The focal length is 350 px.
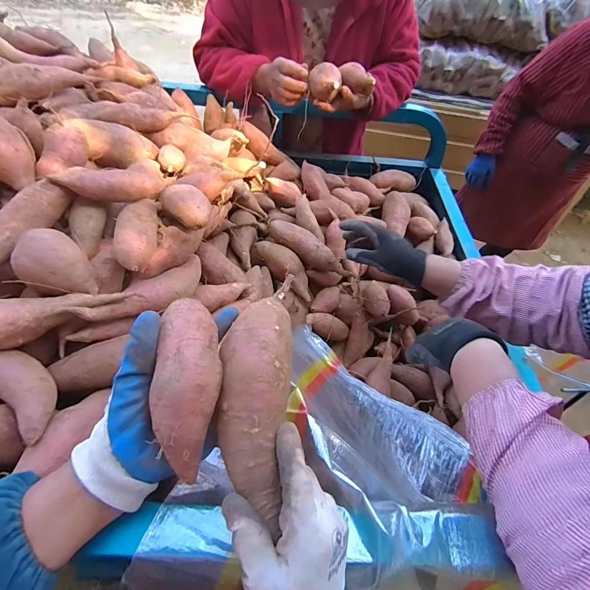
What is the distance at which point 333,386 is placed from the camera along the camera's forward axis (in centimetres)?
57.5

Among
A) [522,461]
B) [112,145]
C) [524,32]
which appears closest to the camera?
[522,461]

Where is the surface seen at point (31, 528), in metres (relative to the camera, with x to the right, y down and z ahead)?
(-0.187, 0.165, 0.245)

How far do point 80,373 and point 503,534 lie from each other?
17.11 inches

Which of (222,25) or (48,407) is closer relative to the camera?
(48,407)

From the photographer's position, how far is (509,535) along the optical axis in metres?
0.29

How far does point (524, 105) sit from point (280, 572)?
1643 mm

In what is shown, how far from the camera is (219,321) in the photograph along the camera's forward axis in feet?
1.08

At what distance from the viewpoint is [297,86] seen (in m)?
0.75

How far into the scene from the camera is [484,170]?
4.721 ft

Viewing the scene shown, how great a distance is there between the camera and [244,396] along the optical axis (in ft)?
0.90

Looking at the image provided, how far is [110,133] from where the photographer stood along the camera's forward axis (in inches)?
21.55

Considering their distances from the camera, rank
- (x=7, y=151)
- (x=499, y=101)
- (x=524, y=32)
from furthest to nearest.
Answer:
(x=524, y=32), (x=499, y=101), (x=7, y=151)

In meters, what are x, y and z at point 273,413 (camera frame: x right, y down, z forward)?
(-0.017, 0.096, 0.279)

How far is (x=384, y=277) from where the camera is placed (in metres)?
0.83

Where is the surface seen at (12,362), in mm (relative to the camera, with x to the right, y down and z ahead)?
(-276, 66, 338)

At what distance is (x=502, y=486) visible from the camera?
0.30 meters

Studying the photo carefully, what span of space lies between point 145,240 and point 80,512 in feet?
0.89

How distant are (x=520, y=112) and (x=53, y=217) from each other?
1.57 m

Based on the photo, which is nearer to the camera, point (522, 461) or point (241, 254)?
point (522, 461)

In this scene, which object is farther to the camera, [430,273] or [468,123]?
[468,123]

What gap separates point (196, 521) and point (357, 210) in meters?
0.75

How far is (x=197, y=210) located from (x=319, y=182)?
45.6 cm
